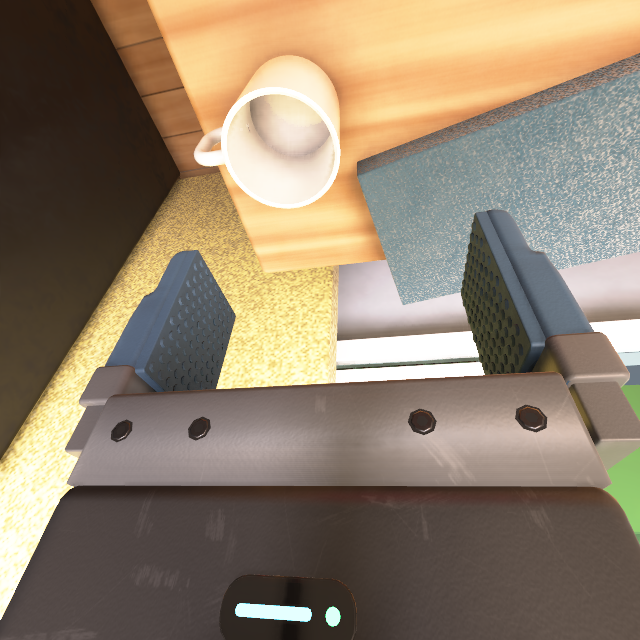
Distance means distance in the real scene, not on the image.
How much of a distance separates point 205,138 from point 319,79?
0.356 ft

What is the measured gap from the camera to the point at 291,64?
0.26 meters

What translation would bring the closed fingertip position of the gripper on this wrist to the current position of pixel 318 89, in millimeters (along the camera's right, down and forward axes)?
(-7, -152, 121)

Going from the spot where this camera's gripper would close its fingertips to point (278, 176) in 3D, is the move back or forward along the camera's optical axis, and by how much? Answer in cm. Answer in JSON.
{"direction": "forward", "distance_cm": 18.6}

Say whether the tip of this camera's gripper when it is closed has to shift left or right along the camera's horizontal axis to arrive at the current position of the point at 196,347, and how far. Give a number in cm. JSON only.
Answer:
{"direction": "left", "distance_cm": 4.8}

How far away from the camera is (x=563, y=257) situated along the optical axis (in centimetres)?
39.2

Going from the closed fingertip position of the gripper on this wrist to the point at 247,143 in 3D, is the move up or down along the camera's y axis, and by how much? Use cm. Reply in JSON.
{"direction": "up", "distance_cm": 13.9}

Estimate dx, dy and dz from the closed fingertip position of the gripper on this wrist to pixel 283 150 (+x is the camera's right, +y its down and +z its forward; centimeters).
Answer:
(-4.2, -15.0, 20.9)

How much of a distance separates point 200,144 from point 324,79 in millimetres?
116

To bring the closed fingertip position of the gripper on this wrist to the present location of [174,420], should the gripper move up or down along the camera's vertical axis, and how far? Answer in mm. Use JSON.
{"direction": "down", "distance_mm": 39}

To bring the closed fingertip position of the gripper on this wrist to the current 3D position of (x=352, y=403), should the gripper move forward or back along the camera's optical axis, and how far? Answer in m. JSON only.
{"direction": "back", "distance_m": 0.064}

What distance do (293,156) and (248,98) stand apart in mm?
116

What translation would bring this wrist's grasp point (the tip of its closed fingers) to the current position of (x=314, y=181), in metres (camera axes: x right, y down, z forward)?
(-0.010, -0.104, 0.169)

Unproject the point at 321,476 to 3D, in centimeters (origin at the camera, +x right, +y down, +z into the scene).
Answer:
(0.0, 2.7, 5.8)

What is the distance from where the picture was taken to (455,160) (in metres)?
0.31

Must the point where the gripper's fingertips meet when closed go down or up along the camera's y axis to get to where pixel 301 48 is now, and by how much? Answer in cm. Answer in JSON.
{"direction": "up", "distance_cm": 20.5}

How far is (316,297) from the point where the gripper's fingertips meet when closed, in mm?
517

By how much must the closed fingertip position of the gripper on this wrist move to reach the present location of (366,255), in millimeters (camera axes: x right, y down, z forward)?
(55, -66, 313)

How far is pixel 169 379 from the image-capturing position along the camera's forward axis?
0.330ft

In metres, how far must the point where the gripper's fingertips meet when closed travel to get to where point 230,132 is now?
0.19
